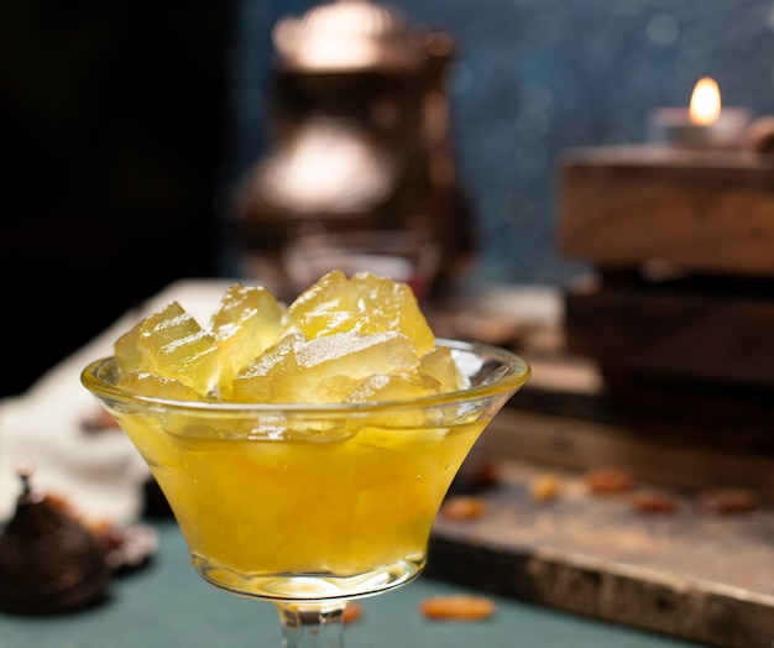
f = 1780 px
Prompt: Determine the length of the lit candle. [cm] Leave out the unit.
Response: 3.7

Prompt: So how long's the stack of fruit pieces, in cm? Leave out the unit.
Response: 7.3

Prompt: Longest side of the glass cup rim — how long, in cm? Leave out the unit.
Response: 9.4

